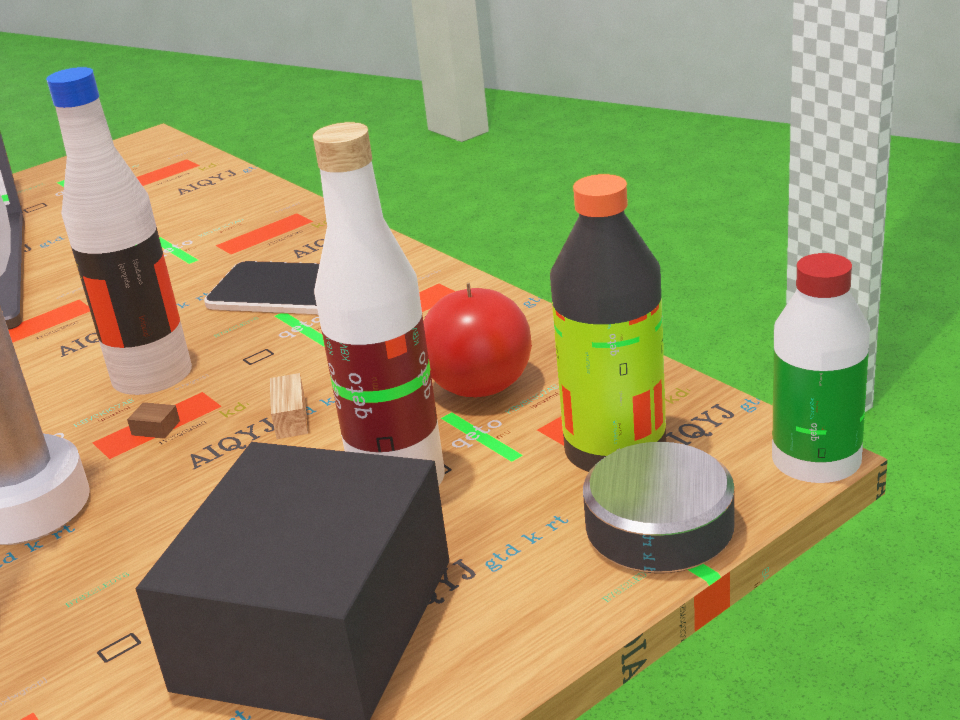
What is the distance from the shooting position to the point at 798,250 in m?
2.080

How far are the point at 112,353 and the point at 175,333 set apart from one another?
1.83 inches

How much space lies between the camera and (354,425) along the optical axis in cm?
75.9

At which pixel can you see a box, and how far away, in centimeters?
(298, 581), 61.7 centimeters

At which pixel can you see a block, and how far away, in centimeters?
(153, 420), 87.1 centimeters

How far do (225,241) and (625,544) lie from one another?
0.585 meters

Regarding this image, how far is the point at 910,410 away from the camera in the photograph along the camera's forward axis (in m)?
2.119

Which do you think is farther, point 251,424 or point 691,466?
point 251,424

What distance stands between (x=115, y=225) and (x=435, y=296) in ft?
0.864

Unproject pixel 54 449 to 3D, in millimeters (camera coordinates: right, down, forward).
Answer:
(-272, 57, 812)

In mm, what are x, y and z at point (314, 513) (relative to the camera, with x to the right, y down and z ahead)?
(-86, 80, 663)

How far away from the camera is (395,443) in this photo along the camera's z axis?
76.0 cm

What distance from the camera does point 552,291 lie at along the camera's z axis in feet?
2.458

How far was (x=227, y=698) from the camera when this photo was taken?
2.133ft

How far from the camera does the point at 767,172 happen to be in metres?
3.012

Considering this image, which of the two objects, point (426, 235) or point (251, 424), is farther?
point (426, 235)

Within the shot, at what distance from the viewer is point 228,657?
63.3 centimetres

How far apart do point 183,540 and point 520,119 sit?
2943mm
